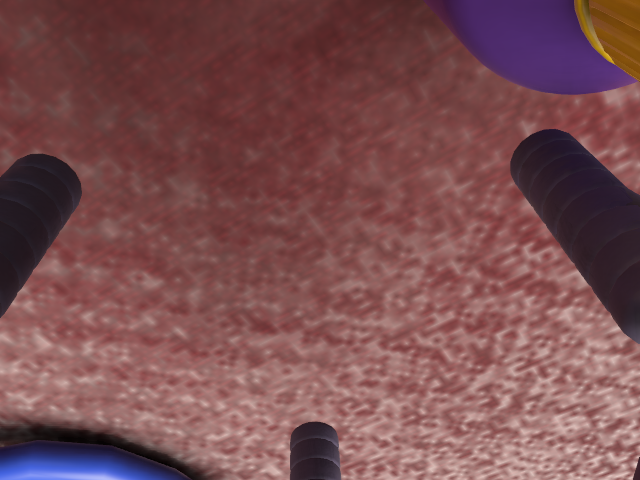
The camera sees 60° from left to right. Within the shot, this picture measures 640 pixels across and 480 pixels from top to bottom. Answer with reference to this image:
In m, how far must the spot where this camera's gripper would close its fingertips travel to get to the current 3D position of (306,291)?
0.06

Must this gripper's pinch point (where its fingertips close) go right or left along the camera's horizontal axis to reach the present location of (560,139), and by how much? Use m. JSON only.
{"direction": "right", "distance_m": 0.049}

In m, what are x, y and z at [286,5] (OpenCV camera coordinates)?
(-0.008, -0.057, 0.136)

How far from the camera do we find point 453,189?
0.17 m

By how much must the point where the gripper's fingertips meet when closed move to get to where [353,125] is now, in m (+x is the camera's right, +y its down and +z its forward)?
(0.013, -0.041, 0.024)

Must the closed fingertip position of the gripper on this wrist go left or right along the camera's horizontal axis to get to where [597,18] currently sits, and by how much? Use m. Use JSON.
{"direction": "right", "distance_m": 0.032}

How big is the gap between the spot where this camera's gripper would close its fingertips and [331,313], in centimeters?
6.6

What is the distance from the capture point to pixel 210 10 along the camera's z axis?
13.6 centimetres

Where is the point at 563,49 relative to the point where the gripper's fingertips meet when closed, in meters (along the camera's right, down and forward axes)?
(0.034, -0.033, -0.060)

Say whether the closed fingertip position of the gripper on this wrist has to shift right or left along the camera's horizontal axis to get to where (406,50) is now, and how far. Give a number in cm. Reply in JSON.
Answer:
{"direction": "right", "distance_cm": 2.6}

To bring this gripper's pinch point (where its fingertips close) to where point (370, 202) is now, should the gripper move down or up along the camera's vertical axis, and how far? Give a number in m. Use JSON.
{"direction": "up", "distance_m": 0.020}

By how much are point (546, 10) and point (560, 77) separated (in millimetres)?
13

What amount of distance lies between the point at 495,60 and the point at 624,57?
26mm

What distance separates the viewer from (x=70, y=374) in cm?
20.6

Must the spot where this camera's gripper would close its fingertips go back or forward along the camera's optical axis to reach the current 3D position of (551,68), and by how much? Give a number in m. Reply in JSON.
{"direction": "back", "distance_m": 0.055}

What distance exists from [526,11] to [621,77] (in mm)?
17

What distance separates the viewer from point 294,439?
6.14 inches

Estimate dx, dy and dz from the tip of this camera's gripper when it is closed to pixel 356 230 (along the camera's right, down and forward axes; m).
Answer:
(0.015, -0.012, 0.044)

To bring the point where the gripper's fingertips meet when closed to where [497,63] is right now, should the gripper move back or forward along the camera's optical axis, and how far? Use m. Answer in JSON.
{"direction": "back", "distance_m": 0.049}

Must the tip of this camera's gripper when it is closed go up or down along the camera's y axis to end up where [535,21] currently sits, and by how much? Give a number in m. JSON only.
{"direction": "up", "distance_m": 0.036}
